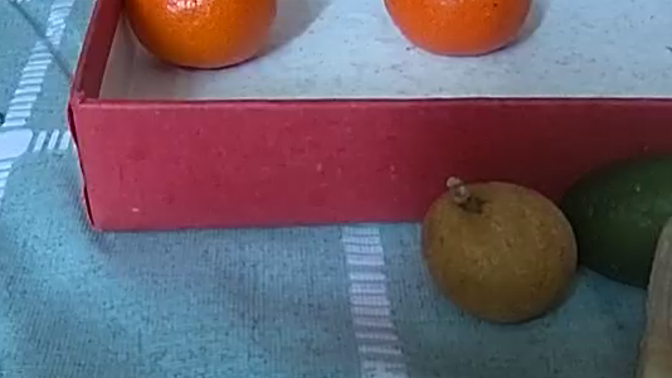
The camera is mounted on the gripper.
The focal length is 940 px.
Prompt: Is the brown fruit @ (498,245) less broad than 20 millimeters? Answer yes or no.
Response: no

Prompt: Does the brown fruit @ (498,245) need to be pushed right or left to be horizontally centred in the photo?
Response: left

